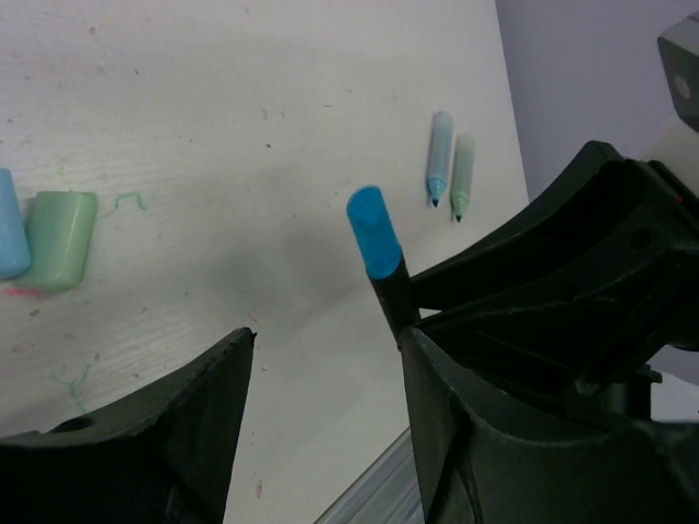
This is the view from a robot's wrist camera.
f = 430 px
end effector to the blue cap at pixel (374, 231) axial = 4.3 cm
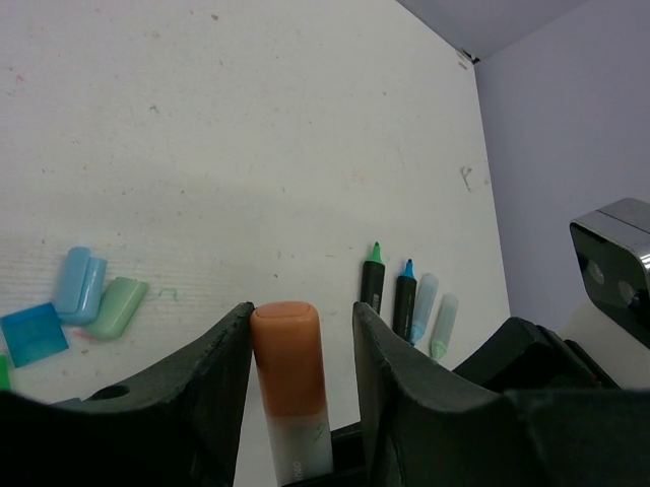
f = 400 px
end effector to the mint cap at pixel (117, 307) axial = 5.7 cm
